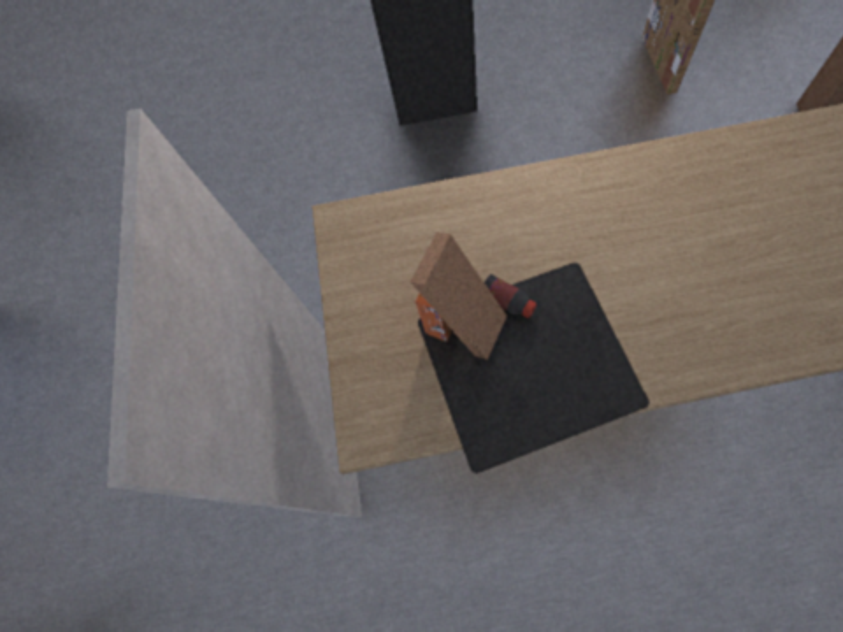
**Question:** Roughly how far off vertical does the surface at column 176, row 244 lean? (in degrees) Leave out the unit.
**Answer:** 0

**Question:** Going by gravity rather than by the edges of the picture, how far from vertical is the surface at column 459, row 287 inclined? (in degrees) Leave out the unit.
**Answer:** 22

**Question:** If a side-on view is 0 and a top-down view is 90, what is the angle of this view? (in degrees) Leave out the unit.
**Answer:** 67

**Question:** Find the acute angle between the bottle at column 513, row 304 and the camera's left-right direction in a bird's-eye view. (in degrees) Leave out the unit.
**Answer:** 35

